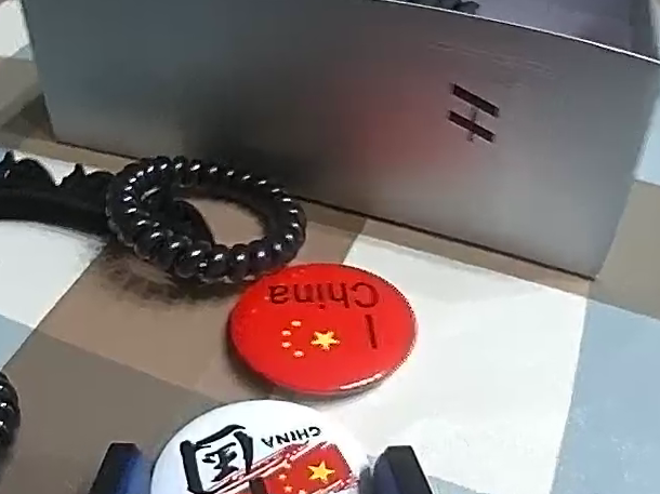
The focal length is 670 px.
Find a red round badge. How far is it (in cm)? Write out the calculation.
Pixel: (320, 329)
Edges: (229, 329), (414, 329)
Apparent size = 414 - 229 = 185 px
Physical size ≈ 4.2 cm
Depth = focal length · physical size / apparent size = 670 · 4.2 / 185 = 15.2 cm
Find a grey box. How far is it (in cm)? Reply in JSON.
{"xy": [501, 124], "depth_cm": 14.6}
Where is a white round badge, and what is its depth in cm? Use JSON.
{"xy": [260, 485], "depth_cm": 12.1}
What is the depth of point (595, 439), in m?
0.13
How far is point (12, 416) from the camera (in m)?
0.13
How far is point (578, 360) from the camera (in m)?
0.15
